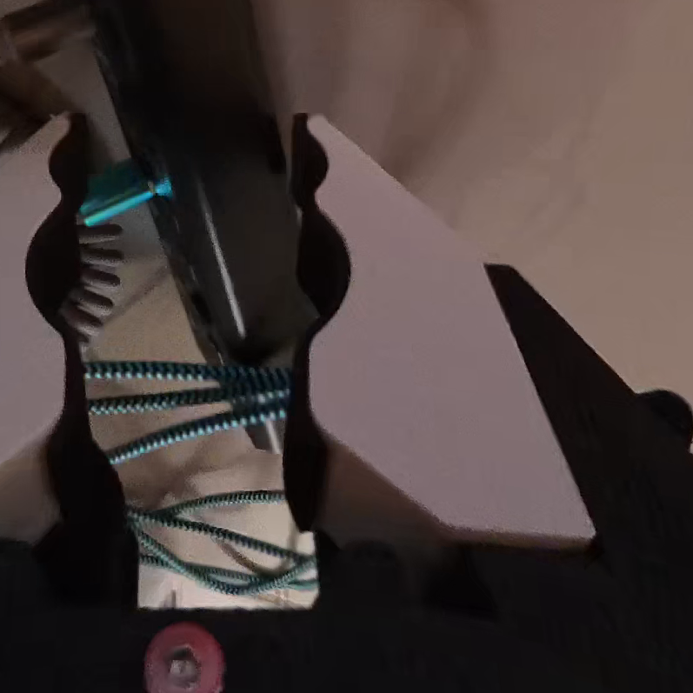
**Question:** Is the teal plug at column 124, row 201 at a shallower depth than the spot at column 253, row 562?
a: Yes b: No
**Answer:** a

**Question:** Work out how far the hub at column 224, row 215 is from the camera's viewpoint.
a: 42.4 cm b: 7.1 cm c: 12.9 cm d: 23.4 cm
**Answer:** c

**Question:** For the log: distance between the teal plug at column 124, row 201 and the hub at column 224, row 215?
a: 3.0 cm b: 0.8 cm c: 1.2 cm d: 1.9 cm
**Answer:** a

